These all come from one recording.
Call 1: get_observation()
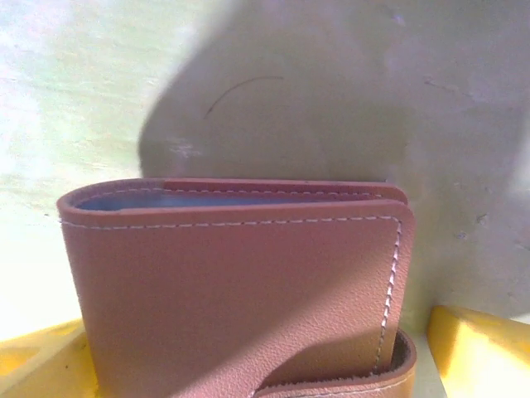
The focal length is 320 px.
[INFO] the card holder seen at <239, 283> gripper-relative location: left by 0.007 meters, up by 0.030 meters, back by 0.017 meters
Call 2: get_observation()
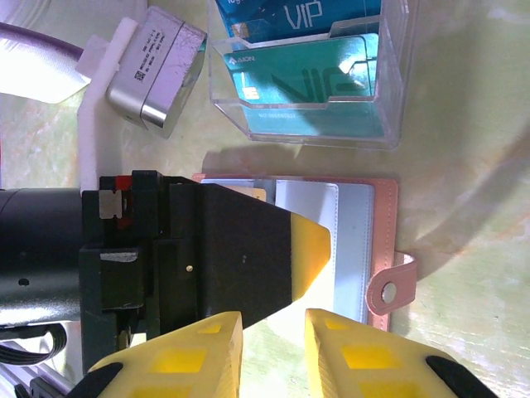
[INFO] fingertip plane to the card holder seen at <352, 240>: 0.090 meters
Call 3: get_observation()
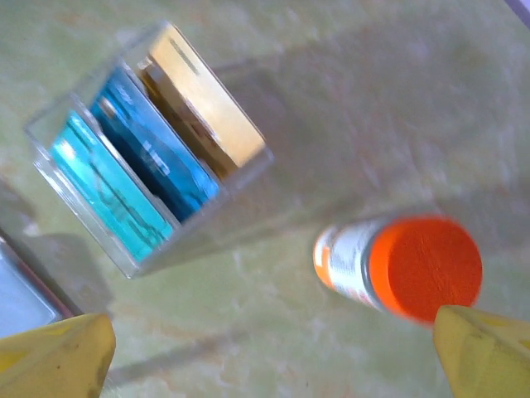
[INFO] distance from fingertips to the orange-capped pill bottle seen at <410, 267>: 0.087 meters
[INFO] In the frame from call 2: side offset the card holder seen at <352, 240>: right by 0.047 meters
